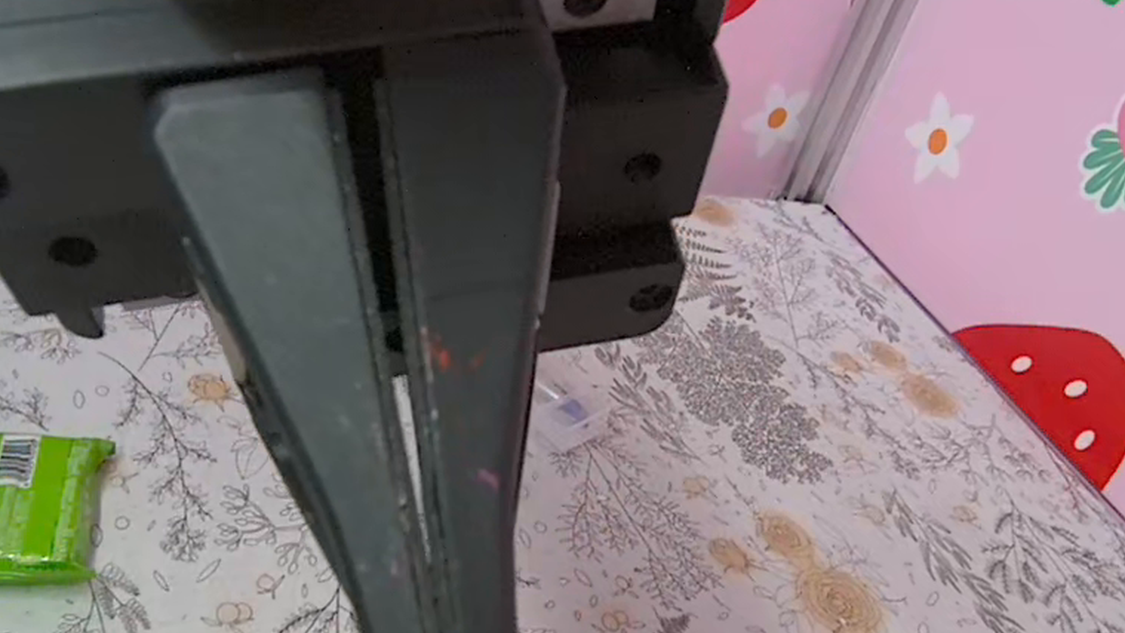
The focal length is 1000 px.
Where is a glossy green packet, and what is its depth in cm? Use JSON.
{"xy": [33, 500], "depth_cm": 38.9}
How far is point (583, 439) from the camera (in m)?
0.529
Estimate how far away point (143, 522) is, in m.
0.414
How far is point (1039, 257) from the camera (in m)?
0.696
